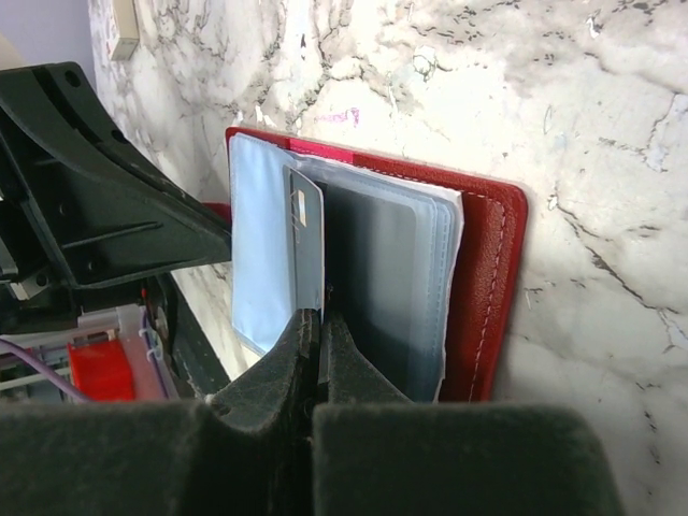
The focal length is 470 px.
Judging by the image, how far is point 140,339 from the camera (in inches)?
24.07

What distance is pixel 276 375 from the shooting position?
0.090 m

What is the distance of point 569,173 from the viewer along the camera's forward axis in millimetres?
89

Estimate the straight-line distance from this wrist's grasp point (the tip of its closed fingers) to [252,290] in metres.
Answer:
0.064

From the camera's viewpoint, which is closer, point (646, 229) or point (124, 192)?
point (646, 229)

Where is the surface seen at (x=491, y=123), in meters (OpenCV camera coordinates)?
(0.032, -0.029, 0.102)

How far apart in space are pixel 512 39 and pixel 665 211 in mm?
45

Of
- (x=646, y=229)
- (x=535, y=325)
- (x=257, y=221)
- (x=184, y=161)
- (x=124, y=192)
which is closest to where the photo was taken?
(x=646, y=229)

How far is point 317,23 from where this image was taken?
0.150 m

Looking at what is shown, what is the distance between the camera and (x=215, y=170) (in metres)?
0.256

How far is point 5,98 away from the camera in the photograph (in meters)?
0.188

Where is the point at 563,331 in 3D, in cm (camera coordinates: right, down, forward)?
(4.5, 1.5, 9.5)

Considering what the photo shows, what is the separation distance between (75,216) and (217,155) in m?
0.076

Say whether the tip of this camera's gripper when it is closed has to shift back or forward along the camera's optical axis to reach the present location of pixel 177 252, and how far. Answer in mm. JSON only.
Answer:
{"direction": "forward", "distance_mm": 75}

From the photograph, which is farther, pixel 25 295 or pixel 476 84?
pixel 25 295

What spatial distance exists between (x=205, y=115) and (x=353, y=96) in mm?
140

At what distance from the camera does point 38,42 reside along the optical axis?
559 millimetres

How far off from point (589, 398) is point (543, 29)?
7.2cm

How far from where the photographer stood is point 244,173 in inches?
7.32

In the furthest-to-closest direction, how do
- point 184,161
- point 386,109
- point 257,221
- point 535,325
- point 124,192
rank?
point 184,161 > point 124,192 > point 257,221 > point 386,109 > point 535,325

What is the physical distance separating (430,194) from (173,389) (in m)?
0.418

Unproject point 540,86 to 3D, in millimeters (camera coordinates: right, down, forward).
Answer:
(38, -33, 91)

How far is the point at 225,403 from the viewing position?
75 mm

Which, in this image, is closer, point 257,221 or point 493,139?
point 493,139

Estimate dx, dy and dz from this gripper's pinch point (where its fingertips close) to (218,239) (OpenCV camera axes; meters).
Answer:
(-0.053, -0.029, 0.071)

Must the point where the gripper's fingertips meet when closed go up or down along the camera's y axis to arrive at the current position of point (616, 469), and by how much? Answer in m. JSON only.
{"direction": "down", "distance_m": 0.021}

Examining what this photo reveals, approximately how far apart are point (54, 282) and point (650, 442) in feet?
0.795
